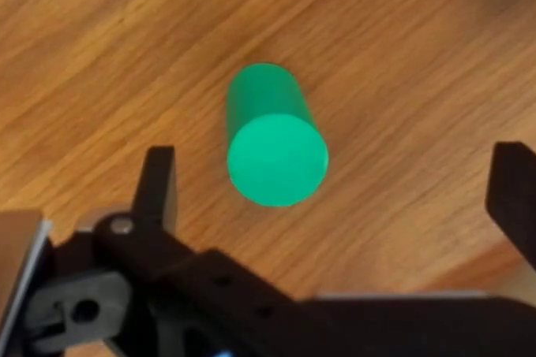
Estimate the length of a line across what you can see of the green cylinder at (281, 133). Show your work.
True size ~ 2.6 cm
Endpoints: (228, 135), (319, 133)
Size in the image = sqrt((319 - 228)**2 + (135 - 133)**2) = 91 px
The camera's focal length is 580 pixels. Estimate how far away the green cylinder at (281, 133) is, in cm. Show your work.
Distance from the camera = focal length * true size / size in the image = 580 * 2.6 / 91 = 16.6 cm
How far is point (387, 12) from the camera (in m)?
0.216
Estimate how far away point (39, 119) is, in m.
0.228
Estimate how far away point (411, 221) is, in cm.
24.3
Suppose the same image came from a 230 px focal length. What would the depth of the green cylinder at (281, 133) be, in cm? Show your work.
Distance from the camera = focal length * true size / size in the image = 230 * 2.6 / 91 = 6.6 cm
